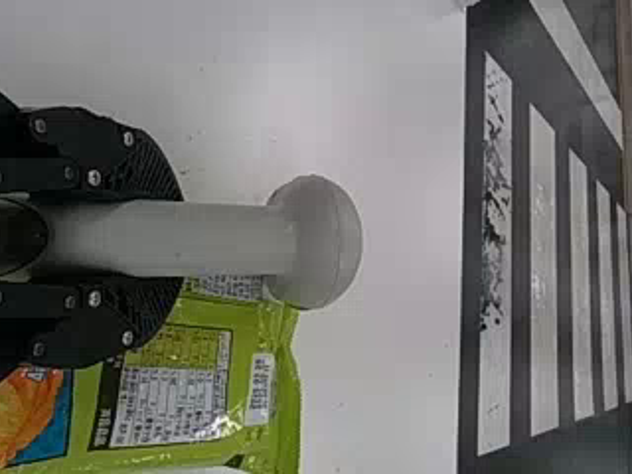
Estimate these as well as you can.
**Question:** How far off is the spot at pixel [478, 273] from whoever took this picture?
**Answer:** 2.277 m from the camera.

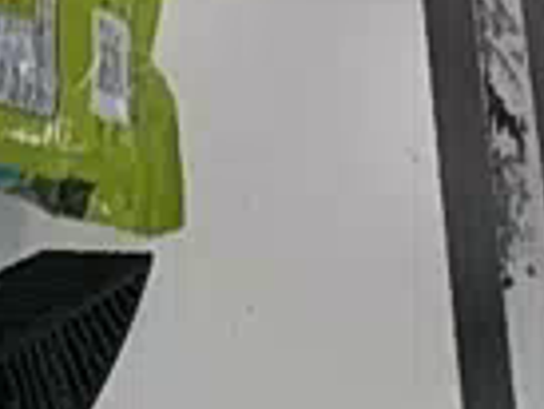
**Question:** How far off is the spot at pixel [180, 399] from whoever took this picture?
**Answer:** 0.406 m from the camera.

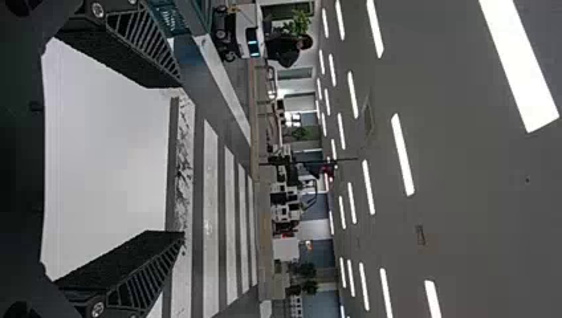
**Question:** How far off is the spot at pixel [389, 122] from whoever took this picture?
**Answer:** 4.894 m from the camera.

